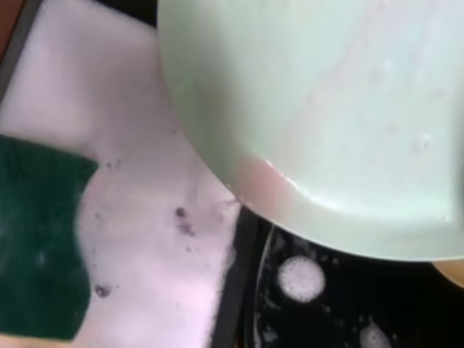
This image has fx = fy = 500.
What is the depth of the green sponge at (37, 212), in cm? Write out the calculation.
Actual size ≈ 11.3 cm
Edge pixels: (20, 335), (48, 145)
Size in pixels = √((48 - 20)² + (335 - 145)²) = 192 px
Depth = focal length · actual size / size in pixels = 500 · 11.3 / 192 = 29.4 cm
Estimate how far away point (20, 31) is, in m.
0.336
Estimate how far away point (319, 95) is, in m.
0.193
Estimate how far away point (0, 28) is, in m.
0.338
